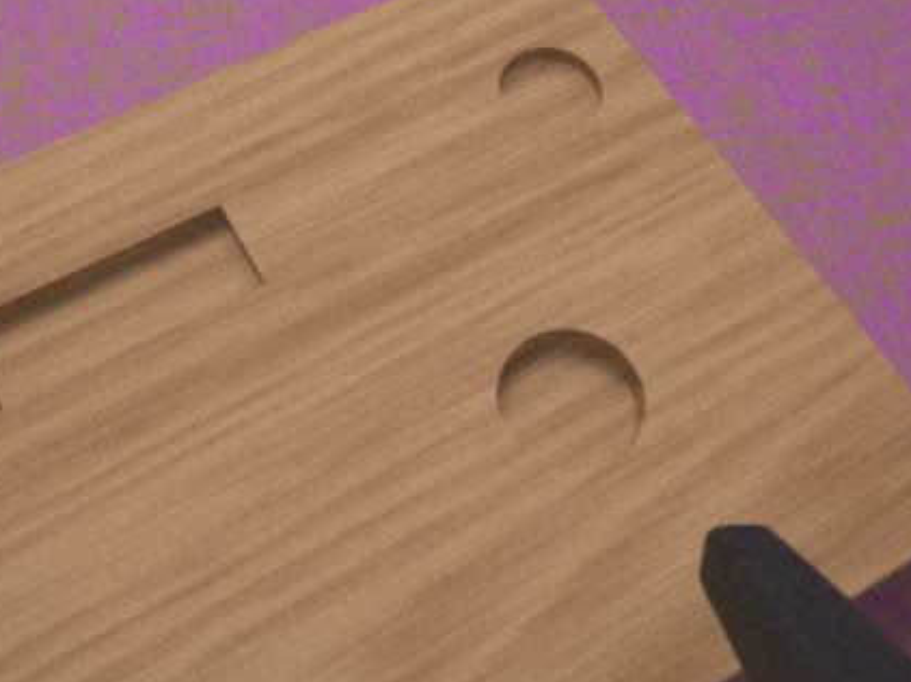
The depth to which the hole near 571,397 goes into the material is 5 mm.
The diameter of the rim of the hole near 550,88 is 18 mm.
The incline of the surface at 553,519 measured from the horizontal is 0 deg.
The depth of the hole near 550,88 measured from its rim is 3 mm.
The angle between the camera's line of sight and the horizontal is 67 deg.
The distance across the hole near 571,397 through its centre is 22 mm.
